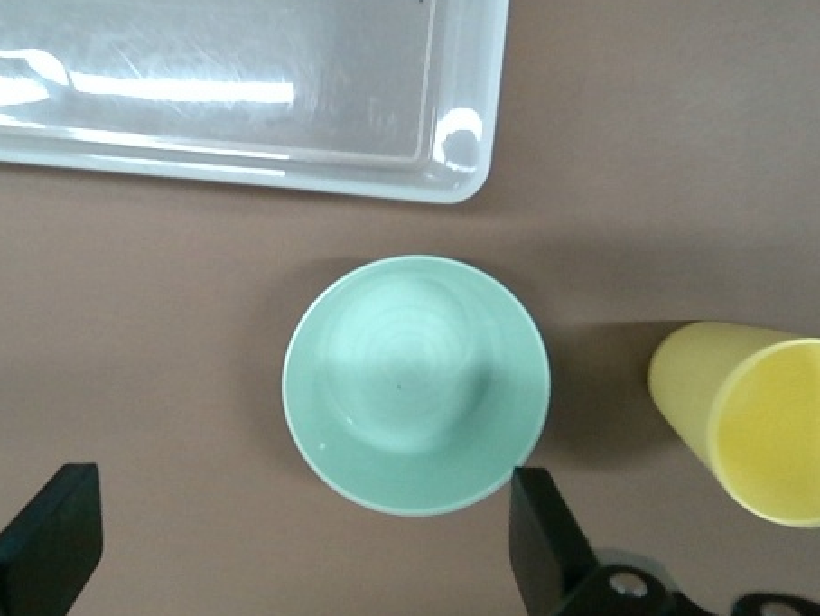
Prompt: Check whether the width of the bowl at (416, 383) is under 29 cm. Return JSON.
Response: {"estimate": true}

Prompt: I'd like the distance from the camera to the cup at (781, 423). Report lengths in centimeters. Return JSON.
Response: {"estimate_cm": 32.4}

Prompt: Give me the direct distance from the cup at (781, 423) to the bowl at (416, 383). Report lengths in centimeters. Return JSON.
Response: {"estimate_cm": 17.1}

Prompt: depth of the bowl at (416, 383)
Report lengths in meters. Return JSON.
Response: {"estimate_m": 0.358}

